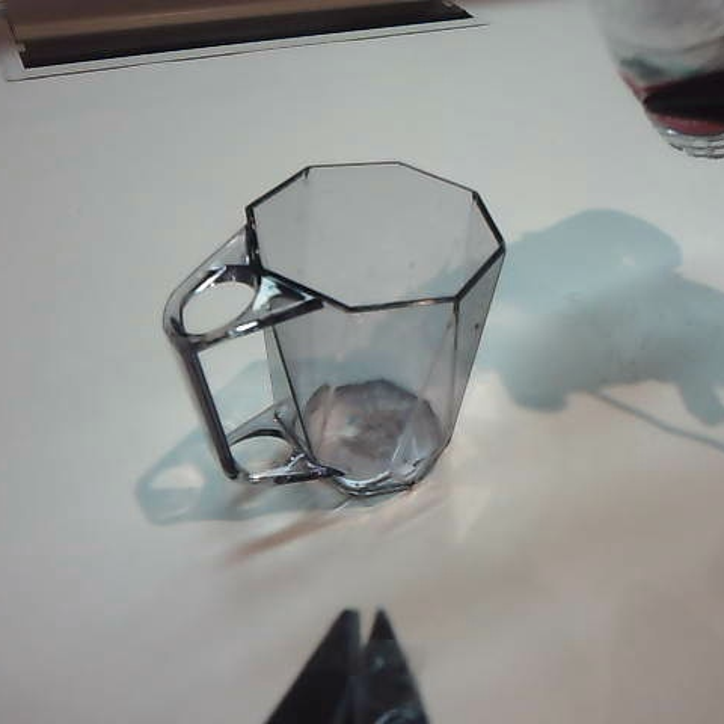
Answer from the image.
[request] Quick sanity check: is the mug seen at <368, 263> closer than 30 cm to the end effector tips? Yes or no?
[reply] Yes.
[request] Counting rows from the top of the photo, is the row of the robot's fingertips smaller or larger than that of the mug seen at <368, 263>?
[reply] Larger.
